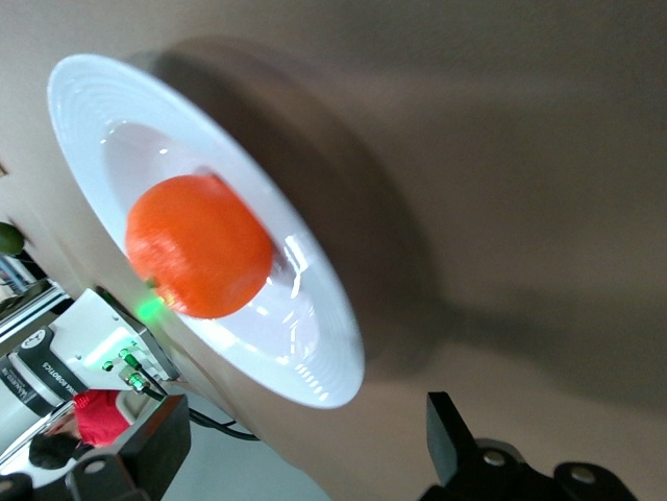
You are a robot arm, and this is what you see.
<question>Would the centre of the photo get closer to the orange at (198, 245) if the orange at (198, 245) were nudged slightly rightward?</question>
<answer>yes</answer>
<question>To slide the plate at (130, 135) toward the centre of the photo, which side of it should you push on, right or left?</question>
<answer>left</answer>
